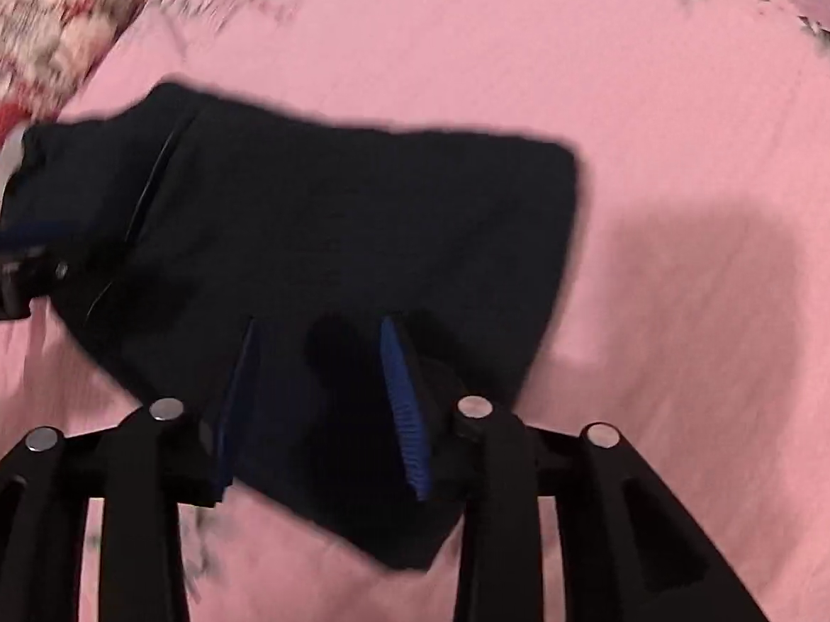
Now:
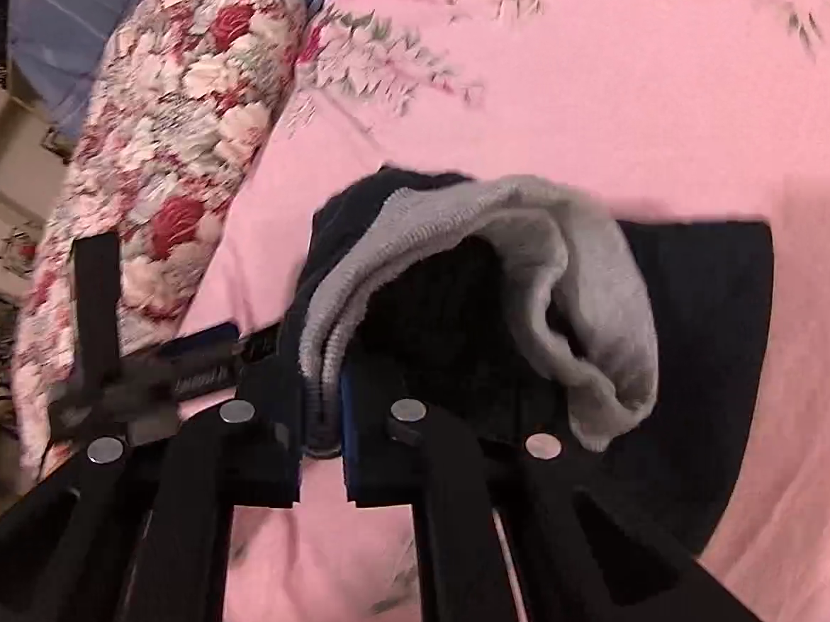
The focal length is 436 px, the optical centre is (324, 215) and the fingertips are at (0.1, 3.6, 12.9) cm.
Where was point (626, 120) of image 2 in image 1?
[433, 42]
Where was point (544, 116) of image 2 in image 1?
[346, 35]
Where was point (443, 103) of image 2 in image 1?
[256, 21]
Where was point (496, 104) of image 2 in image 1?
[304, 24]
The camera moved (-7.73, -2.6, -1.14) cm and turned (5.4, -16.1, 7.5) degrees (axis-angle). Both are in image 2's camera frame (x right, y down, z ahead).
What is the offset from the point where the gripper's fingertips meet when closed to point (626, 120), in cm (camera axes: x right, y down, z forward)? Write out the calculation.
Match in image 1: (433, 42)
Lens distortion: too large to triangulate
Estimated depth ≈ 21.4 cm
Right of the camera ≈ 18.3 cm
Down from the camera ≈ -5.8 cm
From the fingertips = (right, down, depth) − fingertips = (18.3, -5.8, 21.4) − (0.1, 3.6, 12.9) = (18.2, -9.4, 8.5) cm
Between the fingers? no
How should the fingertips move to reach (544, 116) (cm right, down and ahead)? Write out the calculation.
Match in image 1: (346, 35)
Lens distortion: too large to triangulate
Estimated depth ≈ 26.2 cm
Right of the camera ≈ 14.8 cm
Down from the camera ≈ -6.7 cm
From the fingertips = (right, down, depth) − fingertips = (14.8, -6.7, 26.2) − (0.1, 3.6, 12.9) = (14.7, -10.3, 13.3) cm
Between the fingers? no
